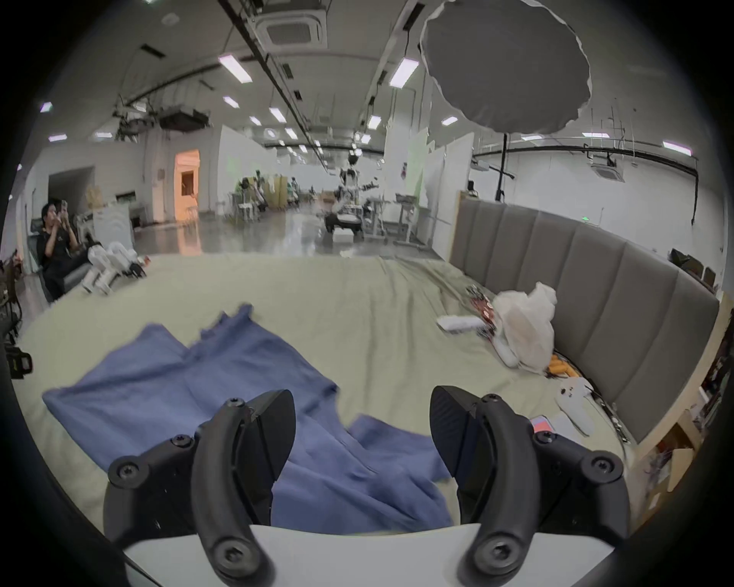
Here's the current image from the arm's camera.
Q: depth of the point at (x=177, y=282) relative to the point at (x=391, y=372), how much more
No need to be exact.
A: Approx. 8in
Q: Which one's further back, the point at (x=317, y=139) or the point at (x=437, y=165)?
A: The point at (x=317, y=139)
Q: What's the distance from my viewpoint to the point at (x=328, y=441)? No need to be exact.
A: Approx. 9in
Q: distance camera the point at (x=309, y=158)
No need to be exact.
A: Approx. 236in
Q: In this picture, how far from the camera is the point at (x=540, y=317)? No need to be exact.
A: Approx. 14in
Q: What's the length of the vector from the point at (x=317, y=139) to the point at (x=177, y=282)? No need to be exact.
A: Approx. 290in
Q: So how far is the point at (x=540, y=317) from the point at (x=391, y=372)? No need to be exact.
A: Approx. 13in
